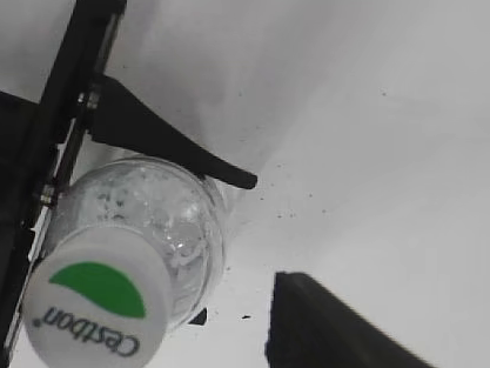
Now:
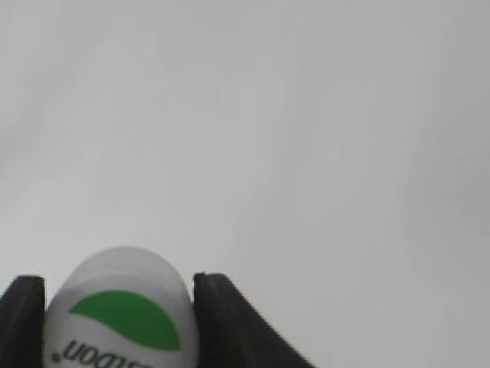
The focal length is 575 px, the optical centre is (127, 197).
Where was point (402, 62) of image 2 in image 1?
out of view
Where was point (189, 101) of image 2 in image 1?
out of view
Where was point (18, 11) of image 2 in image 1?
out of view
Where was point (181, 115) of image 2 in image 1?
out of view
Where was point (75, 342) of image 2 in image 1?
moved
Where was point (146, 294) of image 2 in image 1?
moved
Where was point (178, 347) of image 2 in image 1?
moved
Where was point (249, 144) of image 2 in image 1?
out of view
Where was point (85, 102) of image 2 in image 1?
out of view
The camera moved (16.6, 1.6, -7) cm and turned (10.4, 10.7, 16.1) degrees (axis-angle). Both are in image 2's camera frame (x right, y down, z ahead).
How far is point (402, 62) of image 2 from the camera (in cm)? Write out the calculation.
In image 1: out of view, so can't triangulate
Estimated depth ≈ 37.1 cm
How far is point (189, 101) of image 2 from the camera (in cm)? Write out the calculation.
In image 1: out of view, so can't triangulate
Estimated depth ≈ 36.8 cm
